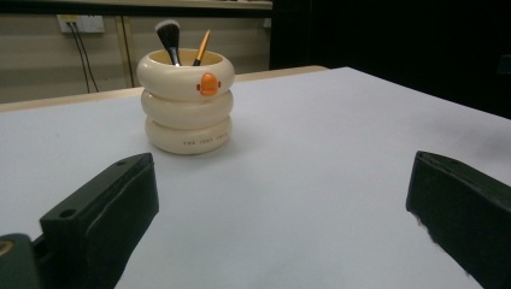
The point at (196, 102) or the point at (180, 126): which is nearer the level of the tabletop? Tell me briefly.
The point at (180, 126) is lower.
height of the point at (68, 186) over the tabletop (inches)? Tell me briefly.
Its height is 0 in.
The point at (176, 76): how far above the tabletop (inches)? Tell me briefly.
Its height is 4 in.
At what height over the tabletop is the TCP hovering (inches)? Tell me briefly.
The tips are 4 in up.
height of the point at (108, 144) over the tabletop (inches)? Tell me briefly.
It's 0 in up.
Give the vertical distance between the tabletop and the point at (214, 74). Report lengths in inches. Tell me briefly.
Its height is 4 in.
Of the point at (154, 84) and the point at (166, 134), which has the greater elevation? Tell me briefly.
It's the point at (154, 84).
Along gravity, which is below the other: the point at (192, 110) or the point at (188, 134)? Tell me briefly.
The point at (188, 134) is lower.
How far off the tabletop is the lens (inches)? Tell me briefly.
It's 7 in up.
